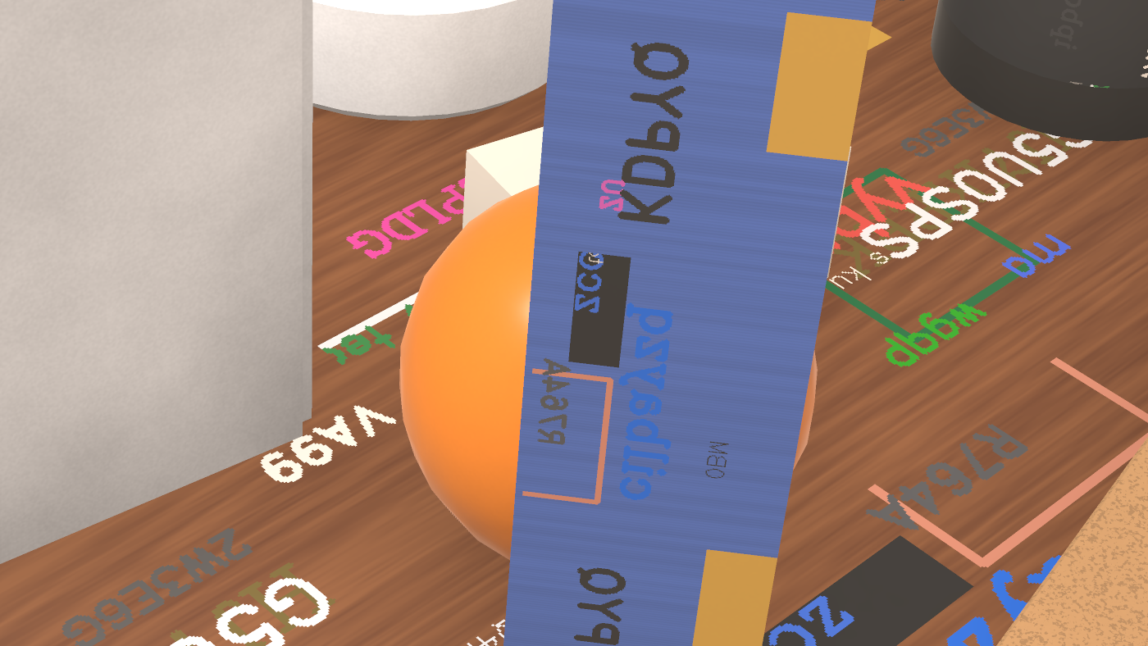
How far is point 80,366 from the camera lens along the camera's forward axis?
1.376ft

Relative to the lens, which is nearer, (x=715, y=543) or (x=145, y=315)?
(x=715, y=543)

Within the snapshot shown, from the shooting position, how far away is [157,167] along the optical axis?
15.93 inches

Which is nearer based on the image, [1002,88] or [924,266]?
[924,266]

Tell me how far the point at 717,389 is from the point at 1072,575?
0.396 feet

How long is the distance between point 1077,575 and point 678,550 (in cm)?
10.5

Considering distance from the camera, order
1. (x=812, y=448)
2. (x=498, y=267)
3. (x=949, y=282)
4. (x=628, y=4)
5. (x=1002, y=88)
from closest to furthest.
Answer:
(x=628, y=4)
(x=498, y=267)
(x=812, y=448)
(x=949, y=282)
(x=1002, y=88)

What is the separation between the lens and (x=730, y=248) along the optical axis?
309 millimetres

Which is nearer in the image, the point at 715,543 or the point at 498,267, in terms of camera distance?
the point at 715,543

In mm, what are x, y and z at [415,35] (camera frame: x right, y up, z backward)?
(-35, 64, -532)

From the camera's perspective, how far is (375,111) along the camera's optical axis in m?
0.545

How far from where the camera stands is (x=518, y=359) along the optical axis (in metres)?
0.400

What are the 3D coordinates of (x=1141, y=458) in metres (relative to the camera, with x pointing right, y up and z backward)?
(0.105, -0.025, -0.443)

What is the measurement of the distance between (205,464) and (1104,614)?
16.8 cm

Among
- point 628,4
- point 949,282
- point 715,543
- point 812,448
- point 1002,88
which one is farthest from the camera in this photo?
point 1002,88

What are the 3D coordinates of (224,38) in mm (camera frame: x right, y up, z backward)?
(-58, 47, -398)

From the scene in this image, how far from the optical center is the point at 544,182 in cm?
30.5

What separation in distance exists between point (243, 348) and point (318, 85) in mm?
117

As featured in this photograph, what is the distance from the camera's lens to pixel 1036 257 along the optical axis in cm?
52.8

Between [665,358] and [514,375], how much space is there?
3.21 inches

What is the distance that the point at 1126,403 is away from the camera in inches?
19.37

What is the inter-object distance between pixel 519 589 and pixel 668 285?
0.062 m

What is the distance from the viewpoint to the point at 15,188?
1.274ft
